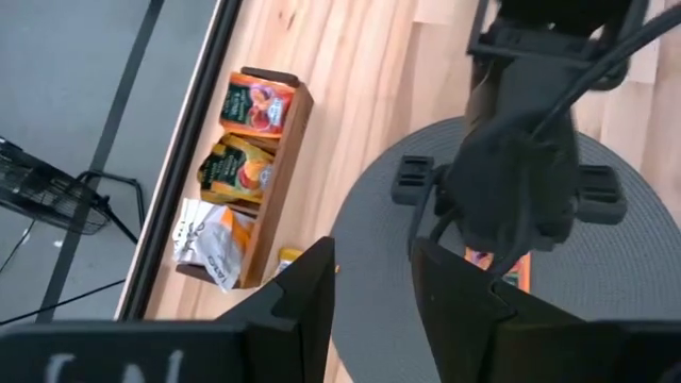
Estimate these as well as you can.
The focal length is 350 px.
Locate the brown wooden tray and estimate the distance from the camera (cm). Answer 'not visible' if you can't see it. [279, 160], 38 centimeters
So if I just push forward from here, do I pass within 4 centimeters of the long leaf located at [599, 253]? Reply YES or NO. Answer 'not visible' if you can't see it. not visible
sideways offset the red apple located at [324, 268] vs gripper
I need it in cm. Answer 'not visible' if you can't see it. not visible
